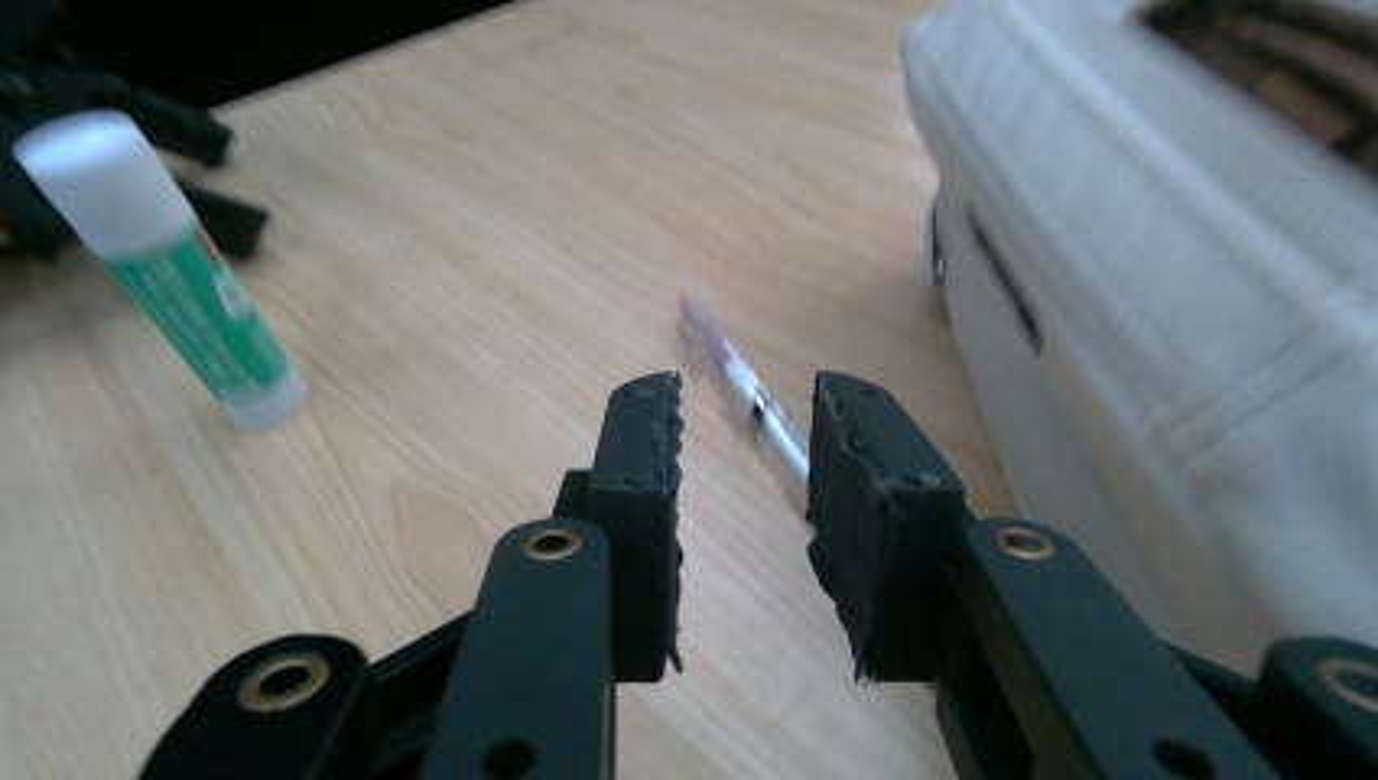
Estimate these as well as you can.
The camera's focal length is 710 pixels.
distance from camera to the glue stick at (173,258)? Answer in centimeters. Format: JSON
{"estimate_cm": 18.6}
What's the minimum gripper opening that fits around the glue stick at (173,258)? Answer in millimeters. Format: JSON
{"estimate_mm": 25}
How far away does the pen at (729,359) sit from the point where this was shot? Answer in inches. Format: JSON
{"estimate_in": 9.1}
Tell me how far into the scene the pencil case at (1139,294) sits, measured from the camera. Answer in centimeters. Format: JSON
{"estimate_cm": 10.4}
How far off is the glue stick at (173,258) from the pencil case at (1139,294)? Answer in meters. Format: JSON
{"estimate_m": 0.220}
